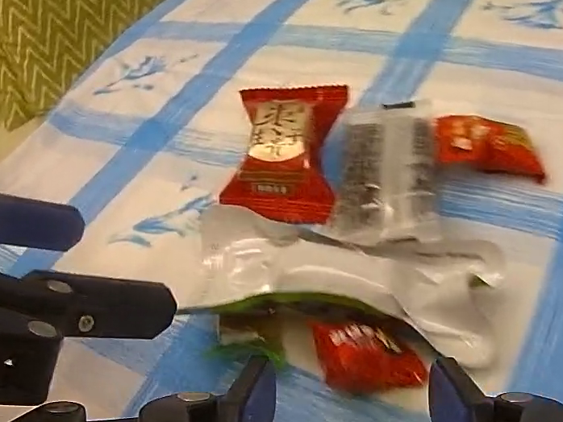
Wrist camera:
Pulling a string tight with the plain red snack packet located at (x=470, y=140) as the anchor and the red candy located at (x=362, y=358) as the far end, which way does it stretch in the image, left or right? left
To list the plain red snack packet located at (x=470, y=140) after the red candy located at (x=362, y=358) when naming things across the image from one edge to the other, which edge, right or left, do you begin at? left
